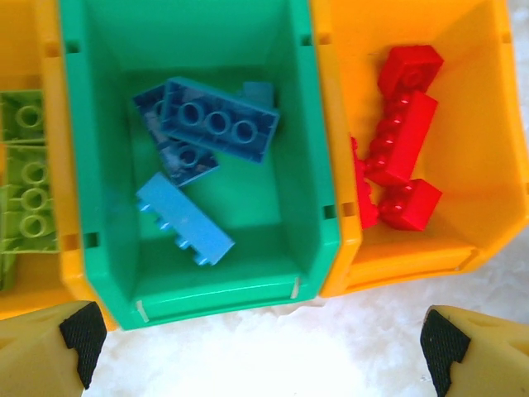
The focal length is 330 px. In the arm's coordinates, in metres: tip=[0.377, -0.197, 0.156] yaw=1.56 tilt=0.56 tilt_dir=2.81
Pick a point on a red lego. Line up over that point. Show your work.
Red lego: at (407, 207)
Going straight down, the gripper lands at: (227, 270)
Error right in the picture ≈ 0.121 m
Error up in the picture ≈ 0.040 m
Picture right, in the arm's axes = (cos(yaw), sin(yaw)) = (cos(1.56), sin(1.56)) = (0.011, 1.000)
Picture up, in the arm's axes = (-sin(yaw), cos(yaw)) = (-1.000, 0.011)
Move = error right · picture right + error up · picture up = 0.121 · (0.011, 1.000) + 0.040 · (-1.000, 0.011) = (-0.039, 0.121) m
New position = tip + move = (0.377, -0.197) + (-0.039, 0.121) = (0.338, -0.076) m
Length of the move = √((-0.039)² + 0.121²) = 0.127 m
Already lined up (within 0.02 m)? 0.127 ≥ 0.02, so no
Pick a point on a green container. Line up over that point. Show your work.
Green container: at (124, 45)
Going straight down, the gripper lands at: (227, 270)
Error right in the picture ≈ -0.064 m
Error up in the picture ≈ 0.134 m
Picture right, in the arm's axes = (cos(yaw), sin(yaw)) = (cos(1.56), sin(1.56)) = (0.011, 1.000)
Picture up, in the arm's axes = (-sin(yaw), cos(yaw)) = (-1.000, 0.011)
Move = error right · picture right + error up · picture up = -0.064 · (0.011, 1.000) + 0.134 · (-1.000, 0.011) = (-0.135, -0.063) m
New position = tip + move = (0.377, -0.197) + (-0.135, -0.063) = (0.242, -0.260) m
Length of the move = √((-0.135)² + (-0.063)²) = 0.149 m
Already lined up (within 0.02 m)? 0.149 ≥ 0.02, so no
